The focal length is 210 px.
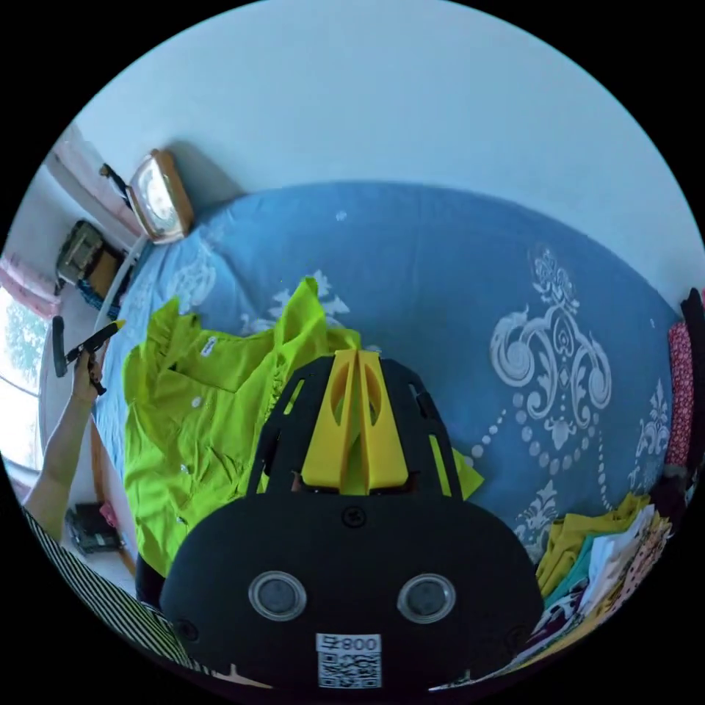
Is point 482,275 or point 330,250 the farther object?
point 330,250

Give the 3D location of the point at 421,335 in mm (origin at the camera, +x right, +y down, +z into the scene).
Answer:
(73, -26, 223)

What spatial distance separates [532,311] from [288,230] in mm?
400

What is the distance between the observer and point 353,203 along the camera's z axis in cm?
29.8

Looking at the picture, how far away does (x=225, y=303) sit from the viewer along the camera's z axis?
1.003ft

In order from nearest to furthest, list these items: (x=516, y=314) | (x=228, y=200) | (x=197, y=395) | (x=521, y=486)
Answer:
1. (x=521, y=486)
2. (x=516, y=314)
3. (x=197, y=395)
4. (x=228, y=200)

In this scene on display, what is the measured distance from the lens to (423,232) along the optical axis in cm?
25.5

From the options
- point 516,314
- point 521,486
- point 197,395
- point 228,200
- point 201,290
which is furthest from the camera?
point 228,200

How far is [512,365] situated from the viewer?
0.19m

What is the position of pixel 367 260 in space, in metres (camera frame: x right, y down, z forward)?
(0.016, -0.134, 0.262)

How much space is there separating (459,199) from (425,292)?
0.21 metres

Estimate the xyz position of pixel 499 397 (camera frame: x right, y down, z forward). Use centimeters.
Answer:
(15.4, 4.1, 18.7)

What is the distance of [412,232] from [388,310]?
0.438ft

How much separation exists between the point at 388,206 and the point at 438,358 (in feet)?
0.85

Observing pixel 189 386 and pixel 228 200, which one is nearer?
pixel 189 386

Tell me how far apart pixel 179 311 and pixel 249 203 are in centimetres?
30.8

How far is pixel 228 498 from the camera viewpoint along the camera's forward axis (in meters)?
0.21

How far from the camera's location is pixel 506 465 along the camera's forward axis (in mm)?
166

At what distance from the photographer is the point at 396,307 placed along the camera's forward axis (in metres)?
0.24

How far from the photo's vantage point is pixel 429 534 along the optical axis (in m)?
0.04

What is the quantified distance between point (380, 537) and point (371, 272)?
0.878 feet

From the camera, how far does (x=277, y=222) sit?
0.33 m

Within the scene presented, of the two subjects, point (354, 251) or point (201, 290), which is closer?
point (354, 251)
